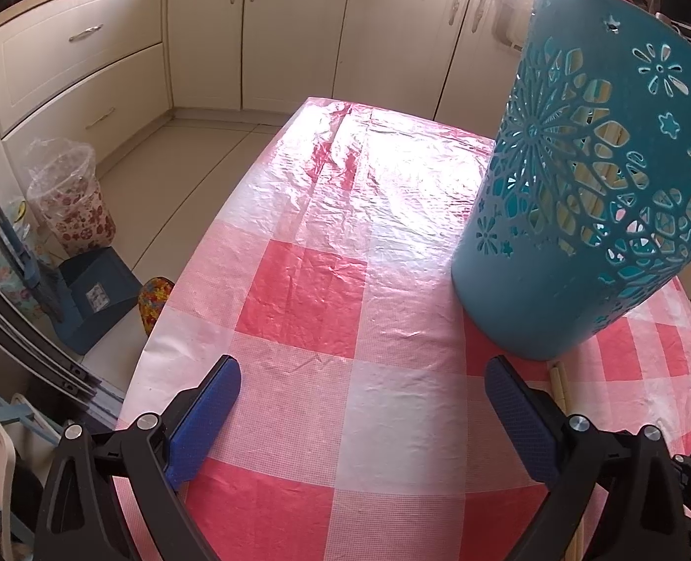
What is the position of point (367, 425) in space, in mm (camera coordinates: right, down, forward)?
(8, 59, 113)

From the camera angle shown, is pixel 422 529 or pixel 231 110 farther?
pixel 231 110

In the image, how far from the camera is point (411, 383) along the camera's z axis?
127 millimetres

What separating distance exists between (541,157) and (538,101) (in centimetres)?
2.1

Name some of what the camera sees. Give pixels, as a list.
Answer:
- blue dustpan (97, 298)
- plastic-lined floral bin (72, 199)

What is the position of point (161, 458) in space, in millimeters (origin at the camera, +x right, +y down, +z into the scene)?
(-48, 46, 58)

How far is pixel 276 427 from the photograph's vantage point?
107 mm

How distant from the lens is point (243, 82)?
93.7cm

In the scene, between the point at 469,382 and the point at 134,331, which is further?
the point at 134,331

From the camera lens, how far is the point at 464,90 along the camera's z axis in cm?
81.6

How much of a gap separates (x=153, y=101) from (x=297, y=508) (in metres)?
1.40

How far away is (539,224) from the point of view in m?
0.09

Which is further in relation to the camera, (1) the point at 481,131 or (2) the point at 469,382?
(1) the point at 481,131

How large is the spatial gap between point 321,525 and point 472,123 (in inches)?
44.84

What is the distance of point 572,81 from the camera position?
0.190 ft

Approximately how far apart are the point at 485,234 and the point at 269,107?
1.16 metres

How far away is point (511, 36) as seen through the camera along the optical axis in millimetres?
558

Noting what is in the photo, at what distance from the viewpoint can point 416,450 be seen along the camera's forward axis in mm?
109
